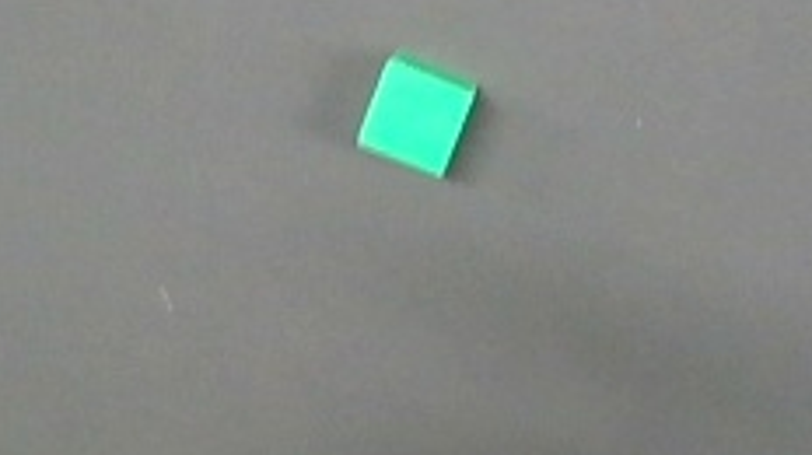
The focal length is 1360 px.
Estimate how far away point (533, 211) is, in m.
0.567
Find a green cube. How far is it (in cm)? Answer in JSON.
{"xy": [418, 113], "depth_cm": 54.3}
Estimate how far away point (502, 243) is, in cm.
56.9
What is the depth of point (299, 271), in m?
0.572
